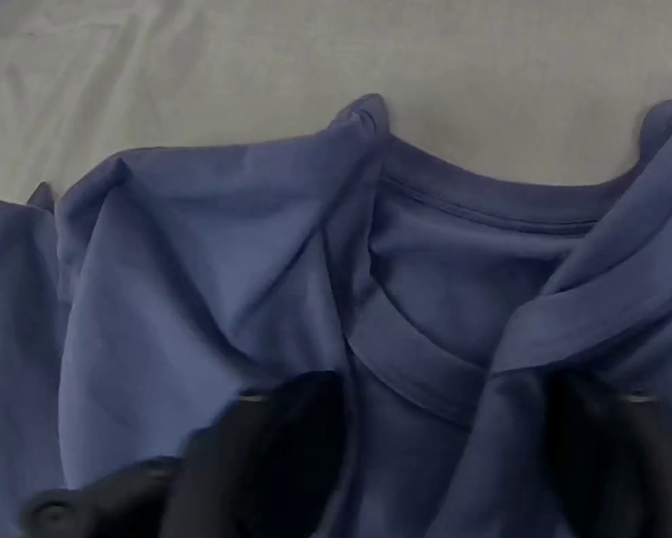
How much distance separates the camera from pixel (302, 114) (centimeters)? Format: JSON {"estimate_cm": 13.8}
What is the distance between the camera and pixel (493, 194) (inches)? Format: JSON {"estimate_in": 4.2}
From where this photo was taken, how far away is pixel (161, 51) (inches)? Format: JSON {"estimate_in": 6.9}
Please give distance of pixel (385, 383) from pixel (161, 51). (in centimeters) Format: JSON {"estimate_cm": 19.4}
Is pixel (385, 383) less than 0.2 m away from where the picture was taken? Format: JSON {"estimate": true}
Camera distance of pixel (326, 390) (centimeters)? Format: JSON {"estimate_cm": 10.6}
